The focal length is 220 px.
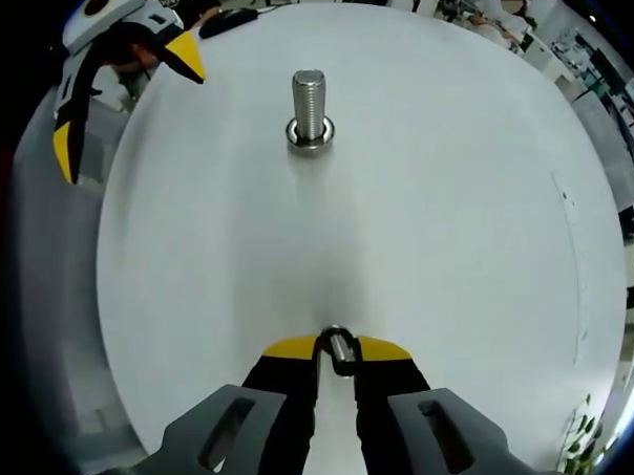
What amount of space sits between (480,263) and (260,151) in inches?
7.74

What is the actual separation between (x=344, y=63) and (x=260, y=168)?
163mm

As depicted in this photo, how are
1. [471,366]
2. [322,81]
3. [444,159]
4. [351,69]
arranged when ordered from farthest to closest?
[351,69]
[444,159]
[471,366]
[322,81]

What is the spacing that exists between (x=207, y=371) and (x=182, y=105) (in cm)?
26.2

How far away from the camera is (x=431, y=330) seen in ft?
0.43

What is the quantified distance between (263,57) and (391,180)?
21.9cm

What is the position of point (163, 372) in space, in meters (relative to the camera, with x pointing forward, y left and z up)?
(0.124, 0.128, -0.109)

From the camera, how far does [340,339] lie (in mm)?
121

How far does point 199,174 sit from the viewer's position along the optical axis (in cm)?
16.1

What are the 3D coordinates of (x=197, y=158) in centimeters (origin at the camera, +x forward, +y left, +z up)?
(16.5, 10.3, 6.8)

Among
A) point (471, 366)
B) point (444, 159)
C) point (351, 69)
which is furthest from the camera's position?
point (351, 69)

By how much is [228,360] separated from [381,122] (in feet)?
0.73

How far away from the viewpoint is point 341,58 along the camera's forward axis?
0.20 metres

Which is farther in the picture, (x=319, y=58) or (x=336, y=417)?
(x=319, y=58)

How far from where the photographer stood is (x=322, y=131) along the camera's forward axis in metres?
0.14

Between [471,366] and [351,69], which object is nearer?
[471,366]

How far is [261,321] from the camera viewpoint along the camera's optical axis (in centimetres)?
13.6

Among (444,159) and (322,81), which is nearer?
(322,81)

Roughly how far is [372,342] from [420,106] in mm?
214

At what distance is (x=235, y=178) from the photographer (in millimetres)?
159

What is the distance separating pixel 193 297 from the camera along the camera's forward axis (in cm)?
13.9

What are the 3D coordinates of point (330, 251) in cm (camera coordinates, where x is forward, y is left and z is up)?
(14.6, -0.9, -0.9)

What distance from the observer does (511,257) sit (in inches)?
5.60
